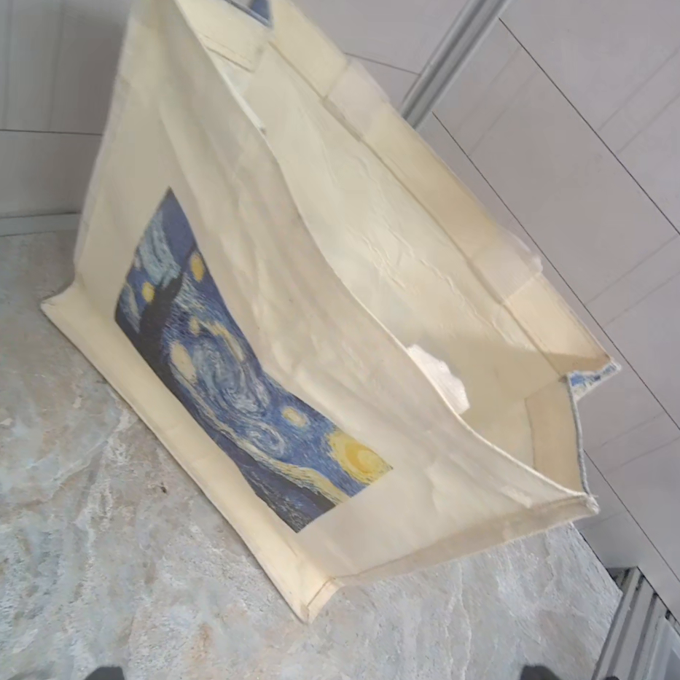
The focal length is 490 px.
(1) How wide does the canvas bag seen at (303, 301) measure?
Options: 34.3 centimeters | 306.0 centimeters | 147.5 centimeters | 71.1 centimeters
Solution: 34.3 centimeters
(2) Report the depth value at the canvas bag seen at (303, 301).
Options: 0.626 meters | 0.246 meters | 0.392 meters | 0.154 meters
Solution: 0.246 meters
